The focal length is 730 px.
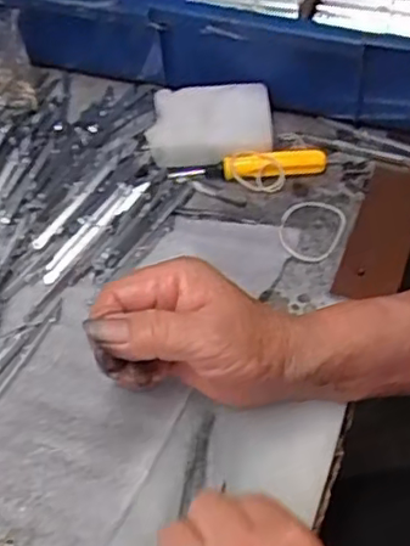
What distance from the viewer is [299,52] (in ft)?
1.61

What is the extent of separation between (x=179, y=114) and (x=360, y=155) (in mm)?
127

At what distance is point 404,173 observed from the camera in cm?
49.8

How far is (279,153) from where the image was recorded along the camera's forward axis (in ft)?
1.62

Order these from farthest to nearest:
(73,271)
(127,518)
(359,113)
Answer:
(359,113), (73,271), (127,518)

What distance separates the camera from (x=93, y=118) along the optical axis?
0.54m

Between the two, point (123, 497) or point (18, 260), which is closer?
point (123, 497)

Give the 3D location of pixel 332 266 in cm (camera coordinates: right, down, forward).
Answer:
(7.9, -0.3, 45.1)

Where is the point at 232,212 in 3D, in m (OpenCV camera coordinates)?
(0.018, -0.039, 0.485)

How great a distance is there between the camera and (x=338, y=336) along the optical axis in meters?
0.35

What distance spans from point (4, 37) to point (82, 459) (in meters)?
0.32

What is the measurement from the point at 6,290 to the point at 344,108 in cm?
26.2

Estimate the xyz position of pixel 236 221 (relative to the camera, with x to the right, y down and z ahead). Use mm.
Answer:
(20, -32, 476)

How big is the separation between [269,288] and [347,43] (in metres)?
0.16

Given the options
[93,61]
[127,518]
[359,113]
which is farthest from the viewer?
[93,61]

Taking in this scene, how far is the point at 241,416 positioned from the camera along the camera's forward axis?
1.252 ft

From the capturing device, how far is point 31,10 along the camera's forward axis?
0.54 meters

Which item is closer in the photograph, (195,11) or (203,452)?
(203,452)

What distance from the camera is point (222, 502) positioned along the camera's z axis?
0.30m

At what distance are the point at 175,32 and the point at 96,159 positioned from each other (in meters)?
0.10

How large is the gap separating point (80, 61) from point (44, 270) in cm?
20.9

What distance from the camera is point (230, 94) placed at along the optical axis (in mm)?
526
